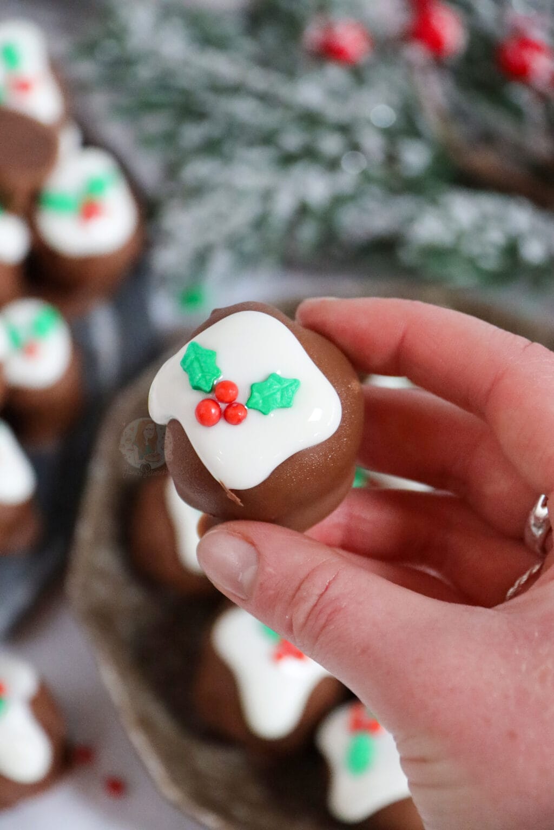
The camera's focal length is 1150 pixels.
distance from the spot at pixel (466, 571) to the white icing topping at (246, 368)?
89 mm
Is distance camera to the white icing topping at (246, 368) smaller than 90 mm? Answer yes or no.
no
I want to know how far the christmas pudding truffle in hand at (260, 419) is from the camera.
218 mm
Is it the spot at pixel (221, 388) or the spot at pixel (442, 450) that's closer to the camera?
the spot at pixel (221, 388)
checking depth order, the spot at pixel (466, 571) or the spot at pixel (374, 657) nearer the camera?
the spot at pixel (374, 657)
What is the direct line distance between the spot at pixel (221, 388) and the christmas pudding truffle in hand at (260, 419)?
10 mm
Please estimate how far the spot at pixel (442, 450) lies from the spot at pixel (374, 657).
86 mm
